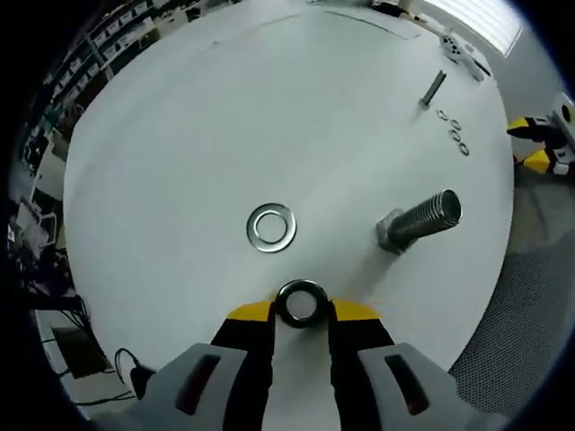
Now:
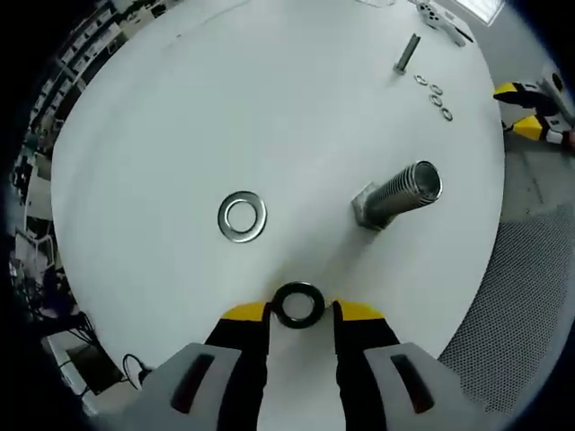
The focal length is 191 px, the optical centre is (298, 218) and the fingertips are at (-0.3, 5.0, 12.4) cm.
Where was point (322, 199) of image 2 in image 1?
[349, 219]
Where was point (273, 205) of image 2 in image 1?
[303, 220]
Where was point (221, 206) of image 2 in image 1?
[251, 215]
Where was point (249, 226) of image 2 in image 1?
[278, 238]
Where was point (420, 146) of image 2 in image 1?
[439, 178]
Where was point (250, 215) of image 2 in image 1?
[279, 227]
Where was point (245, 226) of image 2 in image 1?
[274, 237]
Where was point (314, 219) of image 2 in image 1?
[340, 237]
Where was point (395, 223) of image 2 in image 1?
[415, 246]
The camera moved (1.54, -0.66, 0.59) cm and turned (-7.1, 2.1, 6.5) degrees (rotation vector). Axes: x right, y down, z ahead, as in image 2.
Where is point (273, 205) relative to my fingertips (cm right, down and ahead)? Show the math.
In image 1: (303, 220)
Lens distortion: small
With the camera's turn undone = (303, 220) rotated by (7.1, -2.1, -6.5) degrees = (295, 196)
Parallax in x = 295 − 273 = 22 px
Pixels from centre = 295 − 298 = -3 px
Depth = (focal length × move right − pixels from centre × move ahead) / parallax = (191 × 1.54 − (-3) × 0.59) / 22 = (294.14 − (-1.77)) / 22 = 295.91 / 22 = 13.5 cm
Right of the camera = (x − centre x) × depth / focal length = (273 − 298) × 13.5 / 191 = -1.8 cm
Down from the camera = (y − centre y) × depth / focal length = (205 − 218) × 13.5 / 191 = -0.9 cm
Offset = (right, down, depth) − fingertips = (-1.8, -0.9, 13.5) − (-0.3, 5.0, 12.4) = (-1.5, -5.9, 1.1) cm
Between the fingers? no
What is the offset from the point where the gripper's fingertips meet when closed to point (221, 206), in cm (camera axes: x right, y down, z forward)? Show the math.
In image 1: (251, 215)
Lens distortion: too large to triangulate
Estimated depth ≈ 13.2 cm
Right of the camera ≈ -5.7 cm
Down from the camera ≈ -0.9 cm
Offset = (right, down, depth) − fingertips = (-5.7, -0.9, 13.2) − (-0.3, 5.0, 12.4) = (-5.4, -5.9, 0.8) cm
Between the fingers? no
